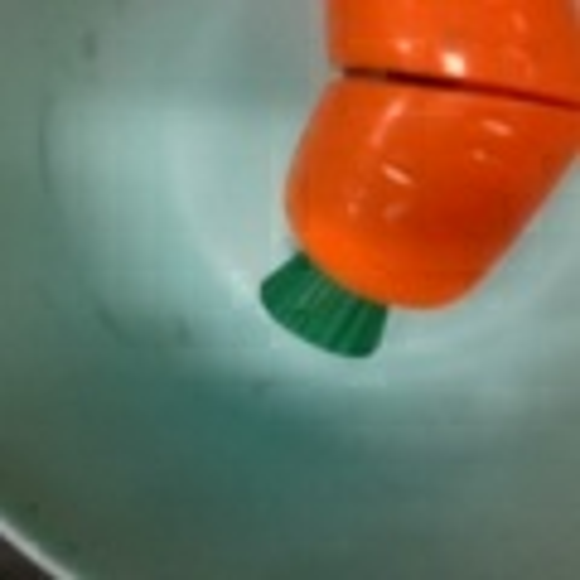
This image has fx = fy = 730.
* **estimated depth of point (128, 50):** 12.0 centimeters.
* **sensor-to-point (70, 432) distance:** 11.3 centimeters.
* **camera range to point (398, 548):** 11.8 centimeters.
* **sensor-to-point (534, 345) distance:** 13.1 centimeters.
* **point (495, 364) distance from point (340, 379):** 2.8 centimeters.
* **lens-to-point (495, 364) distance:** 13.2 centimeters.
* **point (340, 379) observed depth:** 13.6 centimeters.
